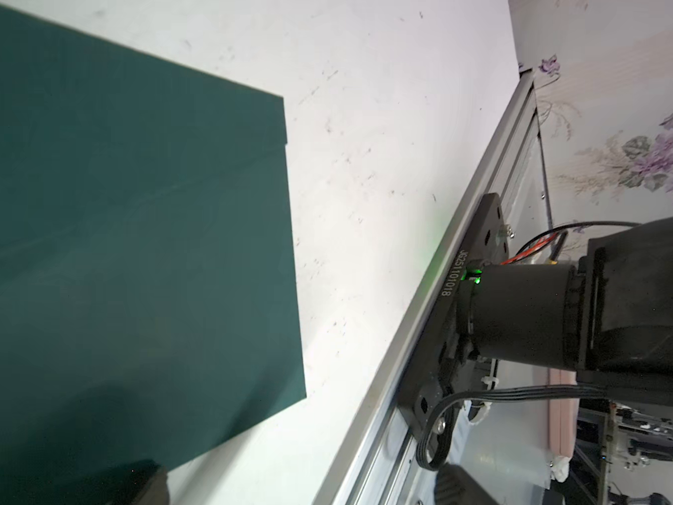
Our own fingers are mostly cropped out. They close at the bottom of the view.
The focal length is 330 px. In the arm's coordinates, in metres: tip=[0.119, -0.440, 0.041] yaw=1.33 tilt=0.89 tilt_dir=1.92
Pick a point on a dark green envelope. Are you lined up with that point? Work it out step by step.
Dark green envelope: at (90, 165)
Where the gripper would land if it went straight down: (243, 444)
Error right in the image ~ -0.046 m
Error up in the image ~ 0.080 m
Image right, in the arm's axes = (cos(yaw), sin(yaw)) = (cos(1.33), sin(1.33)) = (0.238, 0.971)
Image up, in the arm's axes = (-sin(yaw), cos(yaw)) = (-0.971, 0.238)
Move = error right * image right + error up * image up = -0.046 * (0.238, 0.971) + 0.080 * (-0.971, 0.238) = (-0.089, -0.026) m
Target = tip + move = (0.119, -0.440) + (-0.089, -0.026) = (0.030, -0.466) m
Distance to move = sqrt((-0.089)**2 + (-0.026)**2) = 0.093 m
Lined up (within 0.02 m)? 0.093 >= 0.02, so no
